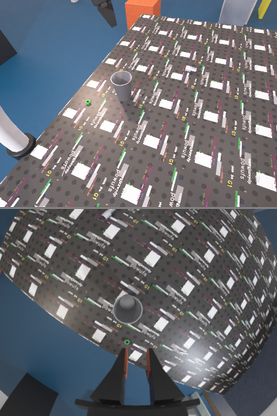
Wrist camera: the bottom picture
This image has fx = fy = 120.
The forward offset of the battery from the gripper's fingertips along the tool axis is 0.361 metres.
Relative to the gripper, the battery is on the left.
